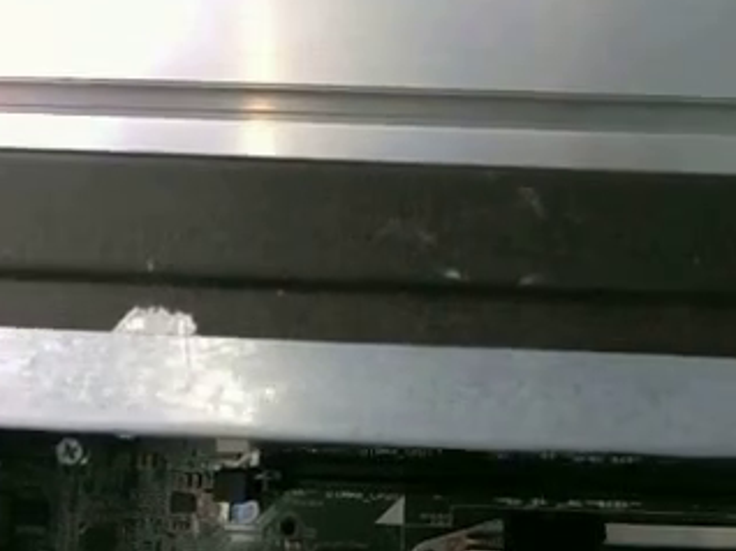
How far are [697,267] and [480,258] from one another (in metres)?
0.01

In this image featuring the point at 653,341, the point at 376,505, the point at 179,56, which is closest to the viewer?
the point at 653,341

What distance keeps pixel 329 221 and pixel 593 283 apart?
18mm

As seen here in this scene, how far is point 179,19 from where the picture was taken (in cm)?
24.2

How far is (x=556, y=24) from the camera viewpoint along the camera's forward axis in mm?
231

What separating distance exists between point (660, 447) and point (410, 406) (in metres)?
0.02

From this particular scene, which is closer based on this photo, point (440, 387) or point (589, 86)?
point (440, 387)

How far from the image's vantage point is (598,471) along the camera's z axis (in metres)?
0.20

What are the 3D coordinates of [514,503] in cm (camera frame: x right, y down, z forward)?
(3.3, 5.1, 20.7)

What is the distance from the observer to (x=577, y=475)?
0.20 metres

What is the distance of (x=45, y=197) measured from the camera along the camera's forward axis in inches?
2.47

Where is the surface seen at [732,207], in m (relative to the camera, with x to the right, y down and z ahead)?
(0.024, -0.004, 0.057)

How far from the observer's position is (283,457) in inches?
8.33

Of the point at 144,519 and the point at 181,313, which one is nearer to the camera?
the point at 181,313

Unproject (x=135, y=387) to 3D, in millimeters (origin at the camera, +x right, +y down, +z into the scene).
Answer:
(-15, 7, 64)

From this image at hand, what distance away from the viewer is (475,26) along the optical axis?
23.3 centimetres

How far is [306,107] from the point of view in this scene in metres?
0.24

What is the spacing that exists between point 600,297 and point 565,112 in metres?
0.18

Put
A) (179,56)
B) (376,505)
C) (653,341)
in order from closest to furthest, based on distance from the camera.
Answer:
(653,341) < (376,505) < (179,56)

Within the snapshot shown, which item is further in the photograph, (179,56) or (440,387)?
(179,56)

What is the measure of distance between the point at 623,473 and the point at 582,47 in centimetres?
10.6

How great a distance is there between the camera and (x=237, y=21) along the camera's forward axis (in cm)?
24.0
